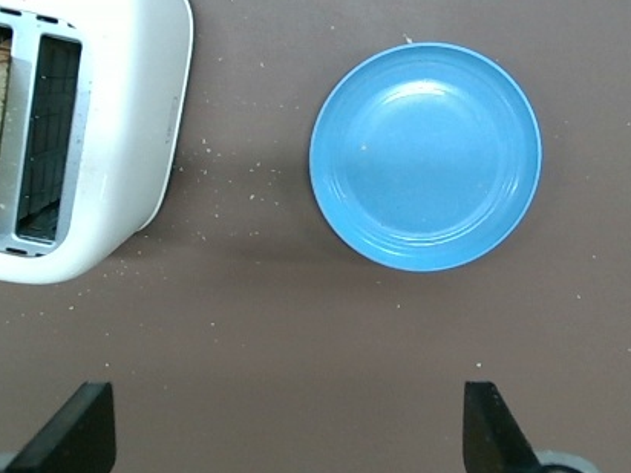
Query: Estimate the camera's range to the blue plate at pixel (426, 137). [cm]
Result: 52.1 centimeters
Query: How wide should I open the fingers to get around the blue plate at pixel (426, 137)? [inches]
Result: 7.8 inches
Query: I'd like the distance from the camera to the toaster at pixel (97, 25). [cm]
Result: 34.8 centimeters
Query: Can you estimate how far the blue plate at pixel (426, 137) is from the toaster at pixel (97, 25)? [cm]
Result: 28.7 centimeters
